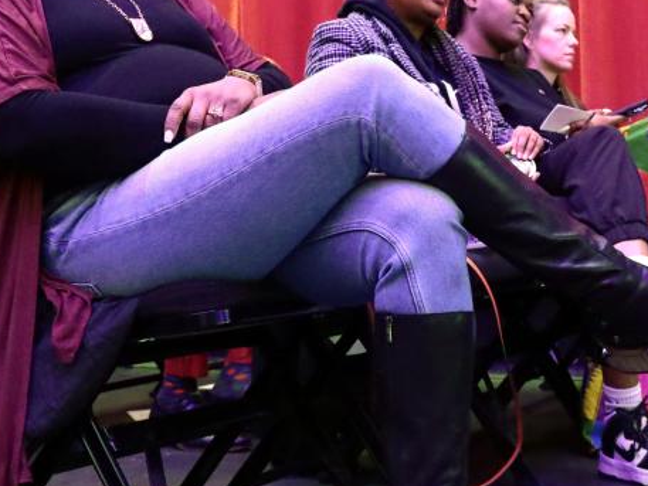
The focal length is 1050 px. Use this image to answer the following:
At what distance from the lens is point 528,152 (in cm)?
209

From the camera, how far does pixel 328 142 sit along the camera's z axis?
118cm

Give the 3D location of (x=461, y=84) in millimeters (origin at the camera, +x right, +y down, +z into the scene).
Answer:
(287, -332, 2175)

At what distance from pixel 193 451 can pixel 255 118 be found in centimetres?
123

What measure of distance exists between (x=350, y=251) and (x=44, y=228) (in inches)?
14.7

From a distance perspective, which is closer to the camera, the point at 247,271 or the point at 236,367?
the point at 247,271

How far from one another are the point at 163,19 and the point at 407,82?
0.46m

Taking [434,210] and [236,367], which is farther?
[236,367]

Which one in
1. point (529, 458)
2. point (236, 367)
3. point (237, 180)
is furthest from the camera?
point (236, 367)

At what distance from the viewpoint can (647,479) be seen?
175 centimetres

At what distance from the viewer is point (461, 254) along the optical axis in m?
1.21

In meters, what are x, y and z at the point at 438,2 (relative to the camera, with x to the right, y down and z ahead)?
(0.24, -0.51, 2.17)

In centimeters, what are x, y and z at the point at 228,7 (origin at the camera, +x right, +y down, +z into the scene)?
(-30, -75, 337)

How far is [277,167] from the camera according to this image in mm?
1178

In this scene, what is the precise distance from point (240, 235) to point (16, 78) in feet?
1.02

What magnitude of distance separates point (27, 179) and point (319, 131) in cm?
36

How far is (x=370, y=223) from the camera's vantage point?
1.21 m

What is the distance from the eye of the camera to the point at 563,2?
2551mm

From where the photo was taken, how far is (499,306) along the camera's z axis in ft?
6.28

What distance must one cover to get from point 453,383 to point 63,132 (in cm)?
52

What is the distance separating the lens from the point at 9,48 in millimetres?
1264

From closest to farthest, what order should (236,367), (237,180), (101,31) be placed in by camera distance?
(237,180) < (101,31) < (236,367)

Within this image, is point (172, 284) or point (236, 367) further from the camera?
point (236, 367)
